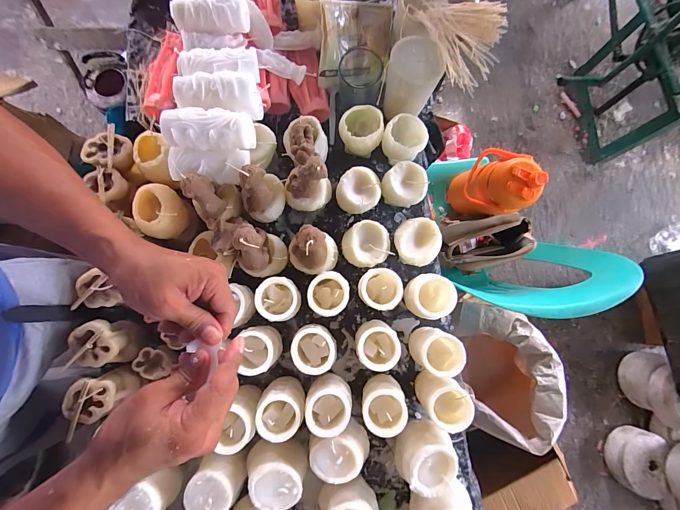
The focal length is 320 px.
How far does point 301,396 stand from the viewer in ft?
1.52

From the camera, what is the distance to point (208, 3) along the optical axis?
484mm

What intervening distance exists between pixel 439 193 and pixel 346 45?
50.6cm

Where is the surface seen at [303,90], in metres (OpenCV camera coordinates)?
(-0.065, -0.292, 0.570)

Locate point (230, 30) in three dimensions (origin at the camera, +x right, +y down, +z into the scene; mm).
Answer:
(-172, -353, 504)

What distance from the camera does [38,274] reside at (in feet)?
1.48

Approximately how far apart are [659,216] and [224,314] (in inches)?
70.79

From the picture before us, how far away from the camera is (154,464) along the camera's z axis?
0.26 metres

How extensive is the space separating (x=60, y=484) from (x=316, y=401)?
0.26 metres

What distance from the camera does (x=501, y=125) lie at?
1384mm

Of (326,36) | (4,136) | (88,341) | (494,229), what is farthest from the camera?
(494,229)

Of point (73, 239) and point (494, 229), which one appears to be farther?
point (494, 229)

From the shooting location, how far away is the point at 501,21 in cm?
44.5

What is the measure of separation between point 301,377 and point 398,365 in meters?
0.16

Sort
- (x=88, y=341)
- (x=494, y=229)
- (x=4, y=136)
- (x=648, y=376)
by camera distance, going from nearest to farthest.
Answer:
(x=4, y=136), (x=88, y=341), (x=494, y=229), (x=648, y=376)

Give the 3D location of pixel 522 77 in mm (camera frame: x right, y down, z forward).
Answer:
(804, -782, 1413)

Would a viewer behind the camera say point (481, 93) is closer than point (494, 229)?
No

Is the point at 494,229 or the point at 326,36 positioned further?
the point at 494,229

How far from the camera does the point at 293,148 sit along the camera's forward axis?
1.601ft

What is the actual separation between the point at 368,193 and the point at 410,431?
0.37 metres

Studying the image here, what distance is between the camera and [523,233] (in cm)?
81.3

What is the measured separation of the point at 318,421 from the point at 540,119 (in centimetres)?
155.1

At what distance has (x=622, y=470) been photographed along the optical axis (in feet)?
3.56
